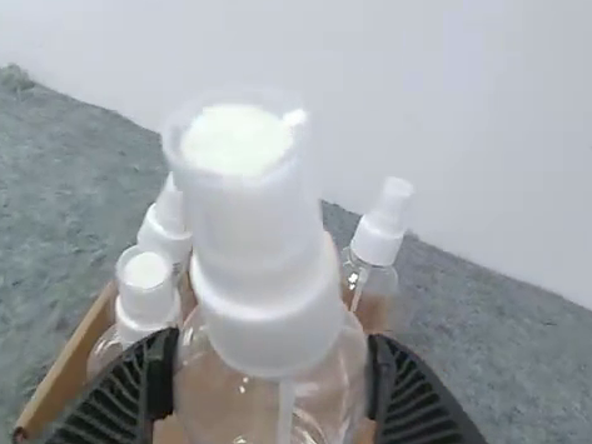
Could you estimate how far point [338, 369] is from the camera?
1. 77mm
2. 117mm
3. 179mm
2. 117mm

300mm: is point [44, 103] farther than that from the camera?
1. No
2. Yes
2. Yes

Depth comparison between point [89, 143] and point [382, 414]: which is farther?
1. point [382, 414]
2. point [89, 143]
2. point [89, 143]

